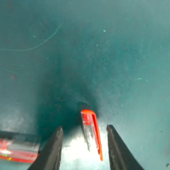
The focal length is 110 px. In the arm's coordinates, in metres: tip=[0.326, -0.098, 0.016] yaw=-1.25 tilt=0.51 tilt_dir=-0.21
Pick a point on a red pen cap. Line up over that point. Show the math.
Red pen cap: pixel (91, 128)
Going straight down, the gripper lands at: (83, 130)
Gap right in the image ≈ 0.008 m
Gap up in the image ≈ 0.001 m
Image right, in the arm's axes = (cos(yaw), sin(yaw)) = (cos(-1.25), sin(-1.25)) = (0.315, -0.949)
Image up, in the arm's axes = (-sin(yaw), cos(yaw)) = (0.949, 0.315)
Move = gap right * image right + gap up * image up = 0.008 * (0.315, -0.949) + 0.001 * (0.949, 0.315) = (0.003, -0.007) m
Target = tip + move = (0.326, -0.098) + (0.003, -0.007) = (0.329, -0.105) m
Length of the move = sqrt(0.003^2 + (-0.007)^2) = 0.008 m
Lined up before moving (within 0.02 m)? 0.008 < 0.02, so yes
